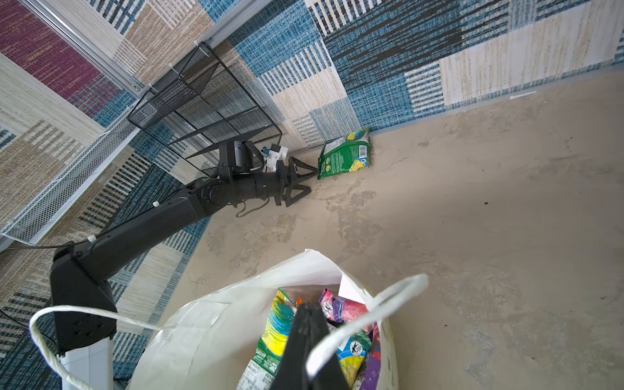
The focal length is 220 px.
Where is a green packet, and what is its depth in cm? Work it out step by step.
Position in the image: (345, 153)
Edges: (318, 165), (370, 145)
Apparent size = sqrt((370 - 318)^2 + (165 - 145)^2) = 56 px
Actual size ≈ 14.7 cm
Depth = focal length * actual size / apparent size = 220 * 14.7 / 56 = 57.8 cm
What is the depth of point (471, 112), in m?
0.476
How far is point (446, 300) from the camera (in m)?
0.326
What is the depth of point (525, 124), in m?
0.402
